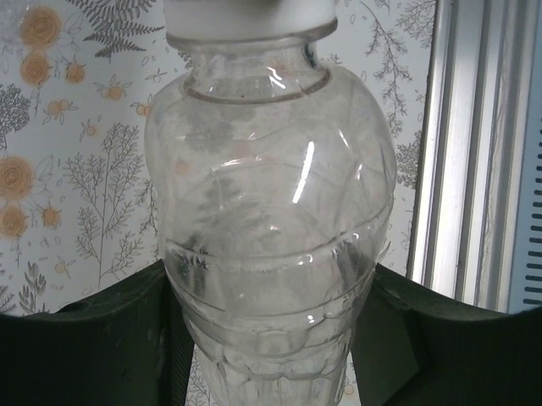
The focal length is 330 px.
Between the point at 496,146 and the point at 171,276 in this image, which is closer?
the point at 171,276

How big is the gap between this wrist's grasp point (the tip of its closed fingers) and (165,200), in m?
0.187

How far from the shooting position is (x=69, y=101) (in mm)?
313

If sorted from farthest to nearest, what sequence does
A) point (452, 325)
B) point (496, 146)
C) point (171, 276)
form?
point (496, 146)
point (171, 276)
point (452, 325)

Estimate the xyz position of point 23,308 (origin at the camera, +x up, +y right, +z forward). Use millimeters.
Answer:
(-99, -231, 310)

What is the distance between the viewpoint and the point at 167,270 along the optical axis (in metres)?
0.105

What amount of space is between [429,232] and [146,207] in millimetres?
262

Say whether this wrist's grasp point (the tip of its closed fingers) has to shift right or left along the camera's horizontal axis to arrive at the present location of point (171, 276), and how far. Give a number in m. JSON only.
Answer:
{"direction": "left", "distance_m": 0.031}

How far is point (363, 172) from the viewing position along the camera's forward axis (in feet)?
1.047

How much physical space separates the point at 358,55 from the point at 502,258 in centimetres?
22.8

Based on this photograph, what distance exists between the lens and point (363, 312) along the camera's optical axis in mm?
104

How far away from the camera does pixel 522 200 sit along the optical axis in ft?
0.983

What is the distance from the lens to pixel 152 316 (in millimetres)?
87

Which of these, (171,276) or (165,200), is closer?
(171,276)

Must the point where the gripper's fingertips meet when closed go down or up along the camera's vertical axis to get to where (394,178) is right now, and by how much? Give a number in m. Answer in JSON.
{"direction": "up", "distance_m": 0.042}

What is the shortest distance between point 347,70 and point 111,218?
260 millimetres

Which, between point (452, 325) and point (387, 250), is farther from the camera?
point (387, 250)

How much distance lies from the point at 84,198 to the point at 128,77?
122mm

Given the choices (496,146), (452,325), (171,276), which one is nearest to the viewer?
(452,325)

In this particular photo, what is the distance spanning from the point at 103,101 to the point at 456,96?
0.330 metres

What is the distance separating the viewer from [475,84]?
30.3 cm

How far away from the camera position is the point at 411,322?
0.067 metres

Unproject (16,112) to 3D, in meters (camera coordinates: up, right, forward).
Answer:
(0.087, -0.241, 0.314)

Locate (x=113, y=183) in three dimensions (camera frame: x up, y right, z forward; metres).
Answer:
(0.019, -0.145, 0.310)

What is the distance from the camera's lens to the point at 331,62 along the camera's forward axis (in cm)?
30.8

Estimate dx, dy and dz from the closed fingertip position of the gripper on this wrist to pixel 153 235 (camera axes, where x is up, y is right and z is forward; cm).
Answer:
(-1.1, -10.7, 15.9)

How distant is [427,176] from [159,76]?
266 millimetres
